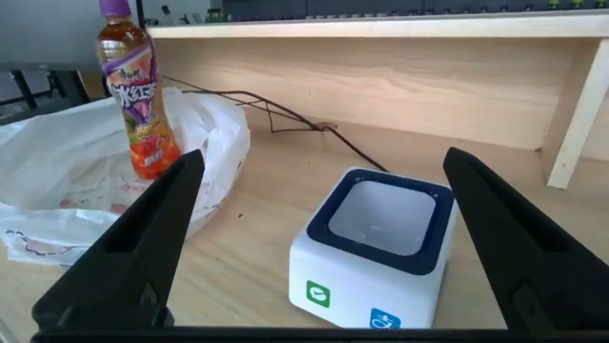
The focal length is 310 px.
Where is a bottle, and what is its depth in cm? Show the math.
Position in the image: (126, 47)
Edge pixels: (113, 94), (161, 78)
Size in pixels = sqrt((161 - 113)**2 + (94 - 78)**2) = 51 px
Actual size ~ 5.8 cm
Distance from the camera = focal length * actual size / size in pixels = 310 * 5.8 / 51 = 35.3 cm
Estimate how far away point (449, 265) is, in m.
0.27
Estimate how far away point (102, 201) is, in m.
0.38
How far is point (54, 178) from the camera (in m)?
0.41
